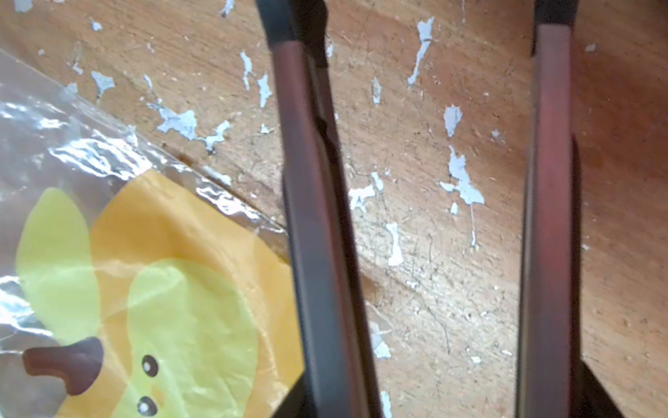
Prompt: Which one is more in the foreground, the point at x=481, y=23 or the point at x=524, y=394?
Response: The point at x=524, y=394.

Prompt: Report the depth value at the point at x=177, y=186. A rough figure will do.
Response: 192 millimeters.

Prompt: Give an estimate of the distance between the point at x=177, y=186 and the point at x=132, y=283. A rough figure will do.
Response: 35 millimeters.

